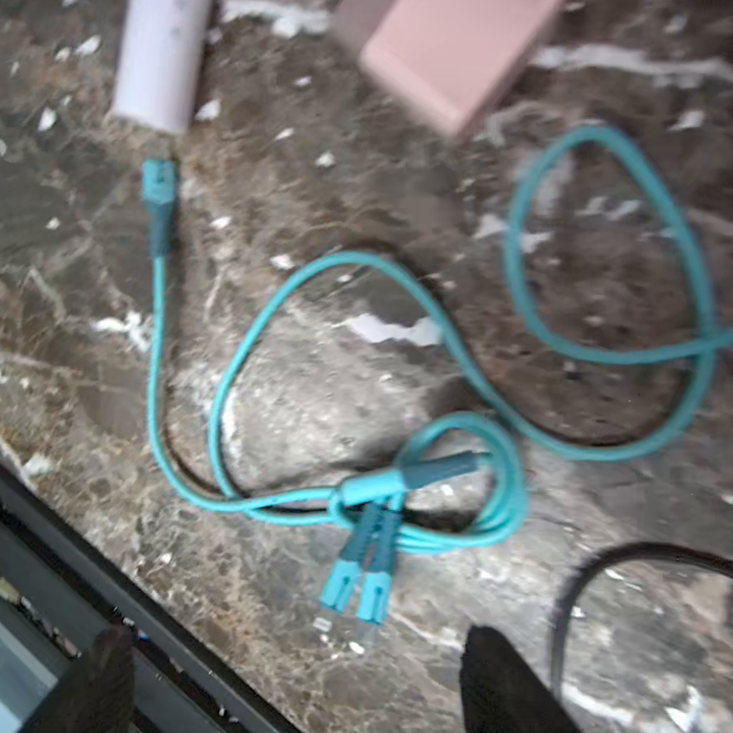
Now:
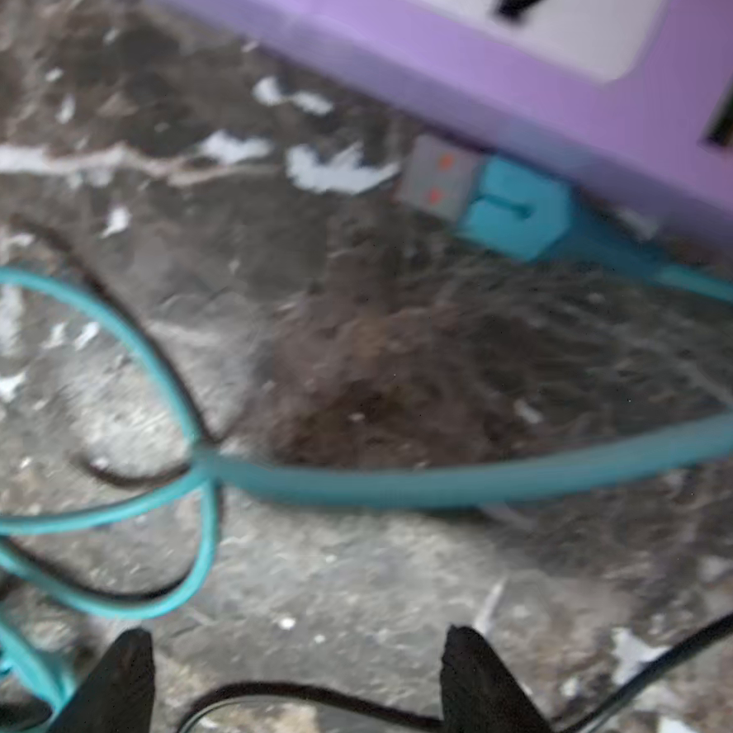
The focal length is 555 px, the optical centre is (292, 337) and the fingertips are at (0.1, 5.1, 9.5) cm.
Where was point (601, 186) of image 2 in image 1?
out of view
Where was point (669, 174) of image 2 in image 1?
out of view
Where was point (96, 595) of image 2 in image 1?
[548, 433]
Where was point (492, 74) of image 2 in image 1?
out of view
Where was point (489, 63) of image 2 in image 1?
out of view
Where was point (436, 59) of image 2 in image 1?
out of view
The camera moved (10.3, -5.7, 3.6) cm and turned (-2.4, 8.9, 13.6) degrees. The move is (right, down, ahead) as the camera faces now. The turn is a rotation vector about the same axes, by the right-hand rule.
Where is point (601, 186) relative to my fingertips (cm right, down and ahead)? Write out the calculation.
Same point in image 1: out of view, so can't triangulate
Depth ≈ 9.4 cm
Right of the camera ≈ 5.3 cm
Down from the camera ≈ -2.4 cm
From the fingertips = (right, down, depth) − fingertips = (5.3, -2.4, 9.4) − (0.1, 5.1, 9.5) = (5.2, -7.5, -0.1) cm
Between the fingers? no
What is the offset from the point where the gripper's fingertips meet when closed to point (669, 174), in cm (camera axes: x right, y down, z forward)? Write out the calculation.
Same point in image 1: out of view, so can't triangulate
Depth ≈ 7.6 cm
Right of the camera = (x − centre x) × depth ÷ focal length = (669 − 292) × 7.6 ÷ 555 = 5.2 cm
Down from the camera = (y − centre y) × depth ÷ focal length = (174 − 337) × 7.6 ÷ 555 = -2.2 cm
From the fingertips = (right, down, depth) − fingertips = (5.2, -2.2, 7.6) − (0.1, 5.1, 9.5) = (5.1, -7.3, -1.9) cm
Between the fingers? no
